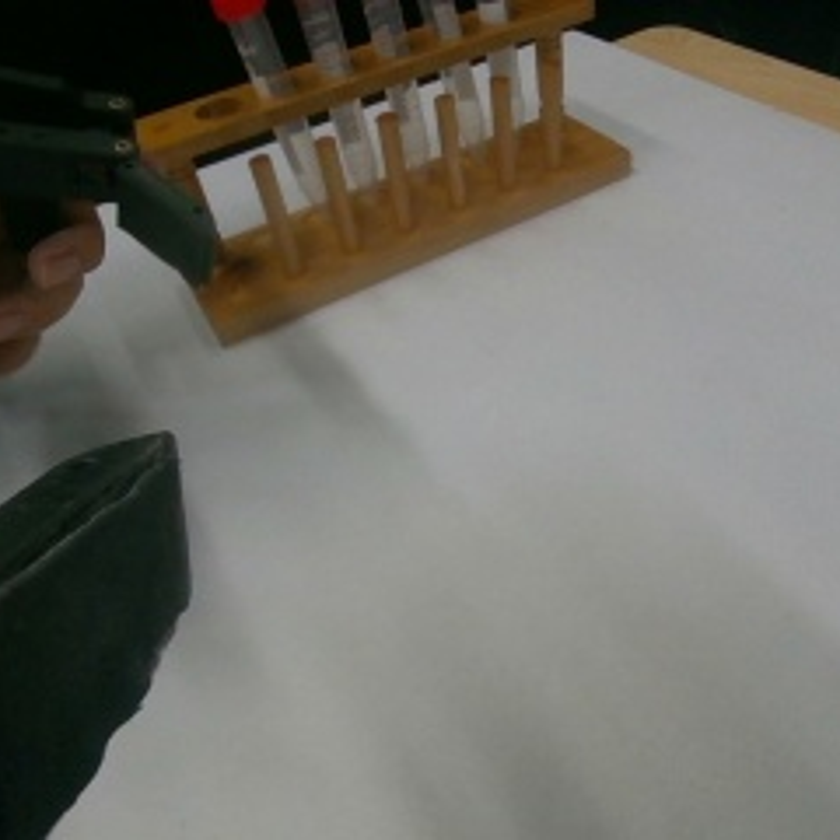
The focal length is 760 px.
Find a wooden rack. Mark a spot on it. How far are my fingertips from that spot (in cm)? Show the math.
Where the fingertips would meet: at (538, 463), depth ≈ 11.2 cm
Wooden rack: at (337, 246), depth ≈ 37.8 cm
Forward = object depth − fingertip depth = 37.8 − 11.2 = 26.6 cm
Right of the fingertips ≈ -7.8 cm
Down from the fingertips ≈ -9.2 cm
Total distance = √(forward² + right² + down²) = √(26.6² + (-7.8)² + (-9.2)²) = 29.2 cm
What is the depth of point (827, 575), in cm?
24.1
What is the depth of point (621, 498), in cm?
27.1
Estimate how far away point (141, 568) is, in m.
0.077
